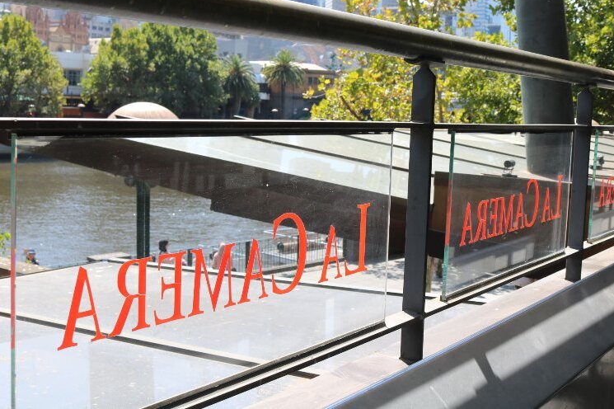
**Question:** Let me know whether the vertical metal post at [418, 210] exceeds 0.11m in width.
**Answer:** nope

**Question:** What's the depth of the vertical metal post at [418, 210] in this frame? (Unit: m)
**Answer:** 3.55m

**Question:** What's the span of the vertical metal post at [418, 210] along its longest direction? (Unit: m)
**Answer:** 0.90m

